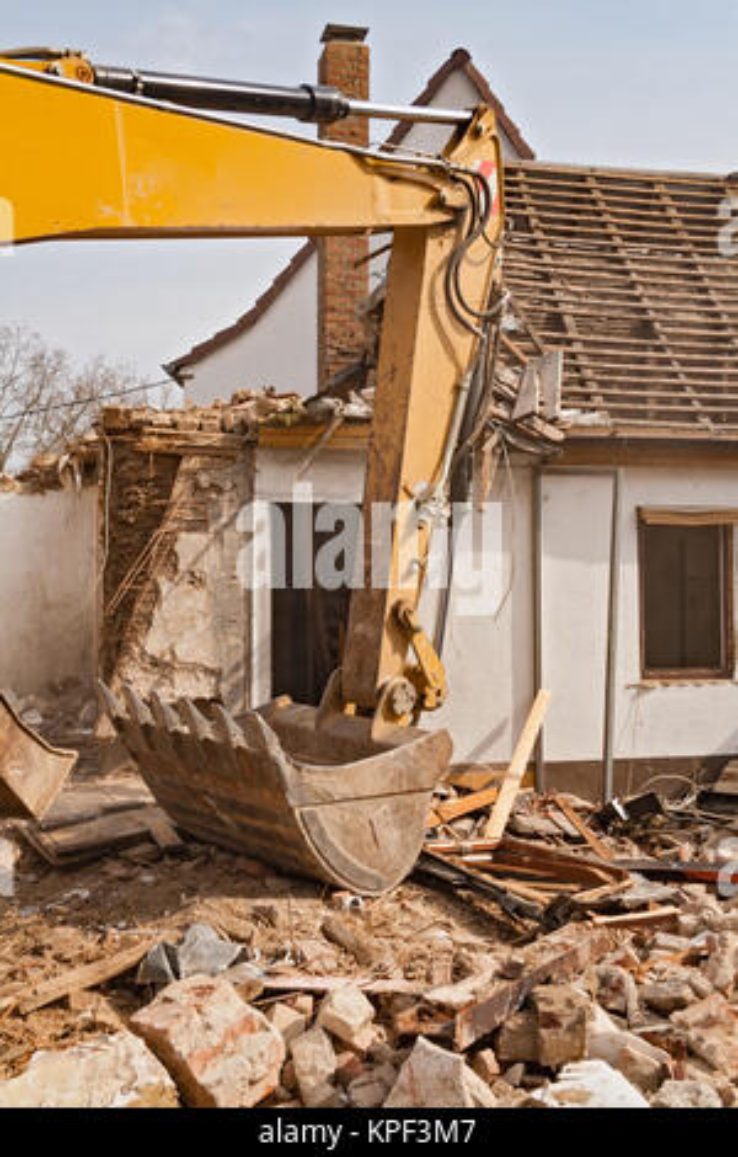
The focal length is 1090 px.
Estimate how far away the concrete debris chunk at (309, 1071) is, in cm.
408.6
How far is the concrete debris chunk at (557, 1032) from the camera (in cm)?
416.0
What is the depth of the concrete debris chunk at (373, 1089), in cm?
400.8
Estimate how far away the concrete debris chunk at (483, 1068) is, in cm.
419.3
